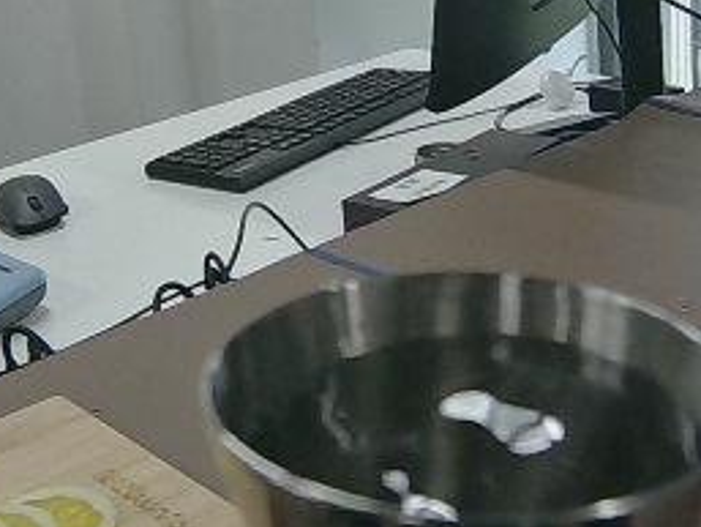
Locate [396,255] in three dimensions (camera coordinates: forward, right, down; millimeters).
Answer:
(837, 30, -6)

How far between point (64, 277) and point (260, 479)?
963mm

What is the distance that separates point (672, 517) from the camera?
19.1cm

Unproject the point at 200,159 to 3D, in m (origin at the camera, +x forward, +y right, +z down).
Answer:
(1.360, -0.161, -0.112)

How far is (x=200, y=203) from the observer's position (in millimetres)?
1283

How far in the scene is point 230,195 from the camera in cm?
130.4

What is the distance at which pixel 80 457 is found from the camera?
59.9 cm

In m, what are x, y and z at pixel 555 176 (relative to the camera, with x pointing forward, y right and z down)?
(0.966, 0.156, -0.067)

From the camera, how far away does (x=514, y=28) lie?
1.112 metres

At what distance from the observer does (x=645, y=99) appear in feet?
3.943

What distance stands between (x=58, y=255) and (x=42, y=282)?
124 mm

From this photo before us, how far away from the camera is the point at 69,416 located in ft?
2.091

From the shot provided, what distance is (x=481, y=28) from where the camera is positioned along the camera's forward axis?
1046 millimetres

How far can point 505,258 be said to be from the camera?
82.5cm
